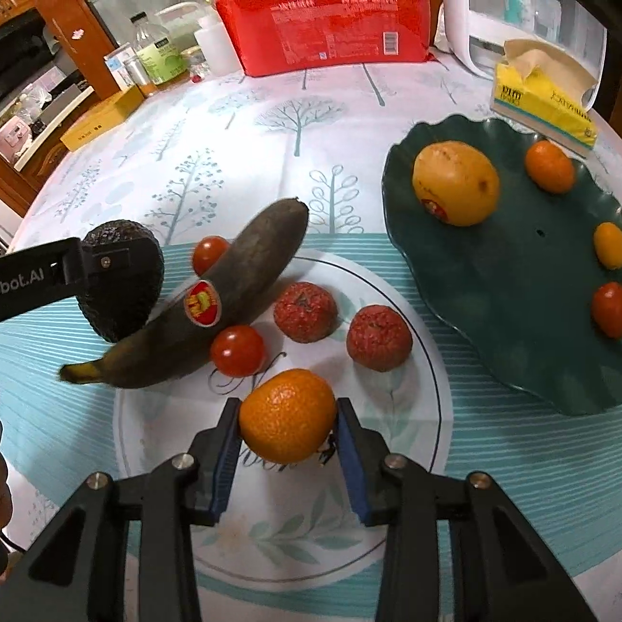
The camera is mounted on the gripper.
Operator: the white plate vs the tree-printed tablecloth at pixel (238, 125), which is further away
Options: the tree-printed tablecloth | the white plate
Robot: the tree-printed tablecloth
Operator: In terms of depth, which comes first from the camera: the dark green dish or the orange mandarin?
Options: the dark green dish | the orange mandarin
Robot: the orange mandarin
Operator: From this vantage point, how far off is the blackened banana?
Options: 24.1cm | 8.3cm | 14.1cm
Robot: 14.1cm
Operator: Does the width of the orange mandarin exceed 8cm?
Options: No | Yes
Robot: No
